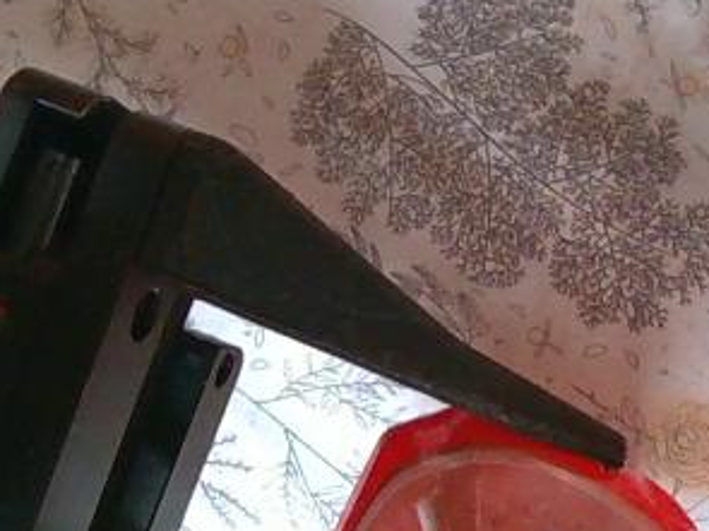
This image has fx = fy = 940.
Ranking the point at (474,8) and the point at (181,488) by distance from the camera, which comes out farther?
(1) the point at (181,488)
(2) the point at (474,8)
Answer: (2)
What's the distance to the point at (275,123) from the camera position?
(1) 6.6 inches
(2) 26.7 inches
(3) 13.3 inches
Answer: (3)
What depth would a depth sensor at the camera report for the point at (198,457)?
(1) 11.9 inches
(2) 19.5 inches
(3) 7.2 inches
Answer: (3)
I want to know how far the point at (183,205) is from the point at (474,8).
(1) 8.7 inches
(2) 15.1 inches
(3) 5.1 inches
Answer: (1)
Is the point at (183,205) in excess of 11 inches from the lens?
(1) No
(2) Yes
Answer: (1)
Which of the point at (486,496) and the point at (361,205) is at the greater distance from the camera?
(1) the point at (486,496)
(2) the point at (361,205)
Answer: (2)
